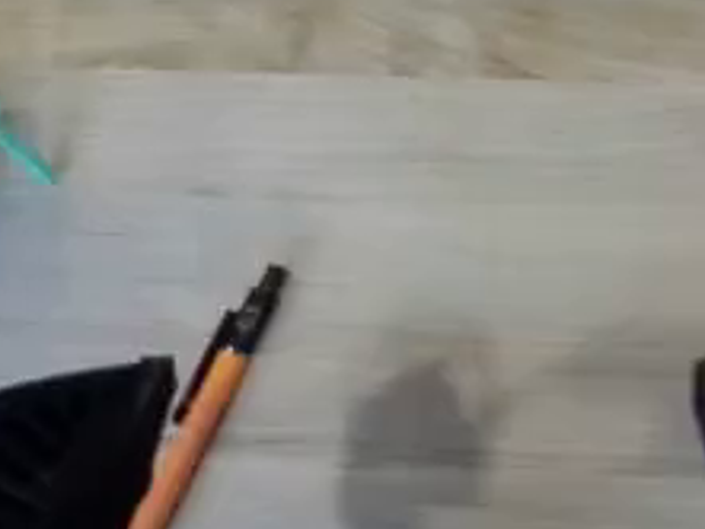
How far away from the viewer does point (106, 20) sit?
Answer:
43.7 cm
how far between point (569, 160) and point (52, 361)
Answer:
19.6 cm
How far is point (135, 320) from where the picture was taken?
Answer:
42.0 cm
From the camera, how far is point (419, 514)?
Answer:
39.6 cm
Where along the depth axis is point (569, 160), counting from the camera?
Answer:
40.5 cm
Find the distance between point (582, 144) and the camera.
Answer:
40.5 cm
